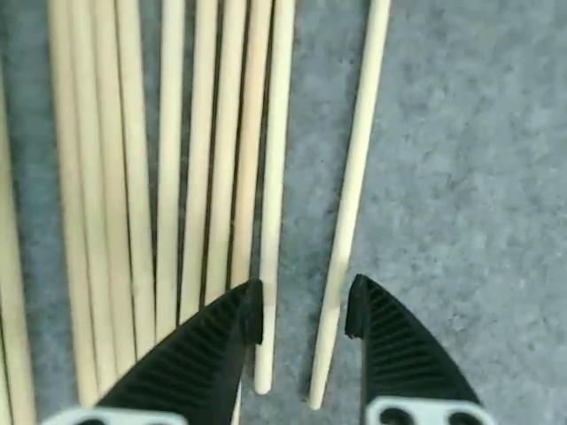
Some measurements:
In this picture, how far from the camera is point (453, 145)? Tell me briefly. Somewhere near 0.138 m.
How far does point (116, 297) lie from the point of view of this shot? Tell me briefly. About 0.137 m from the camera.
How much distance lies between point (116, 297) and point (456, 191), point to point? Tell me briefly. Around 0.124 m, point to point.
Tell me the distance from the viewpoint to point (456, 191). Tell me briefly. Roughly 0.141 m from the viewpoint.
